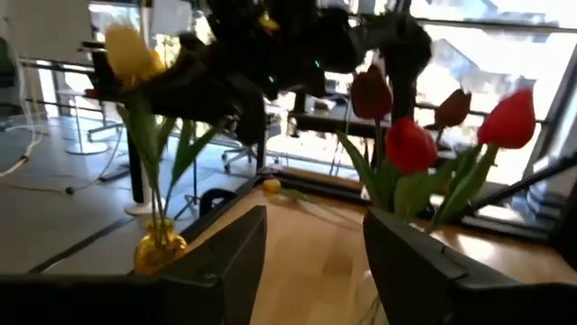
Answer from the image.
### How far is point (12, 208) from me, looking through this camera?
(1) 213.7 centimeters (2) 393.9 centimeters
(1) 213.7 centimeters

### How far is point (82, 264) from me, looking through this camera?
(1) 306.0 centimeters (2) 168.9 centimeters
(2) 168.9 centimeters

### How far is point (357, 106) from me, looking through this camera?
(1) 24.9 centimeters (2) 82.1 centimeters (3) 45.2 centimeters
(1) 24.9 centimeters

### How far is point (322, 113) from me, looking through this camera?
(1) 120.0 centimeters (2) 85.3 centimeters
(1) 120.0 centimeters

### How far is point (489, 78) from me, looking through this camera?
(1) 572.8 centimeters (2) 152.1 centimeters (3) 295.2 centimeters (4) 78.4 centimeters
(3) 295.2 centimeters

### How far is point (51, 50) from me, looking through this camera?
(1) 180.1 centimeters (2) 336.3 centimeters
(2) 336.3 centimeters

